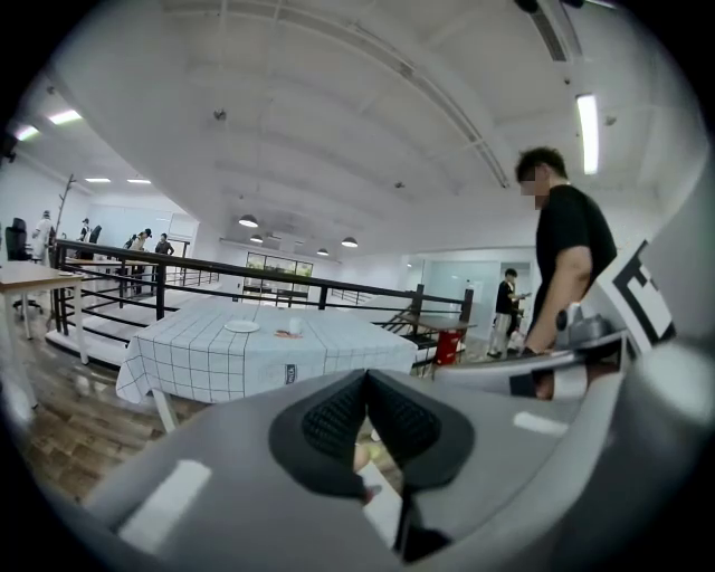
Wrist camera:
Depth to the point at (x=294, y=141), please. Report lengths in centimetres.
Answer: The point at (x=294, y=141) sits about 248 centimetres away.
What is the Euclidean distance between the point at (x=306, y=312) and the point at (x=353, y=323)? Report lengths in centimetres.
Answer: Best guess: 37 centimetres.
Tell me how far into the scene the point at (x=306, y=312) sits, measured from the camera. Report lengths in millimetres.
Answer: Close to 1203 millimetres.
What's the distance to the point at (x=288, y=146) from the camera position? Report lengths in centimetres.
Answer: Around 260 centimetres.
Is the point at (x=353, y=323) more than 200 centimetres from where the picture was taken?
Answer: No
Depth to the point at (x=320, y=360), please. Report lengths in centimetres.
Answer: It's roughly 60 centimetres from the lens.
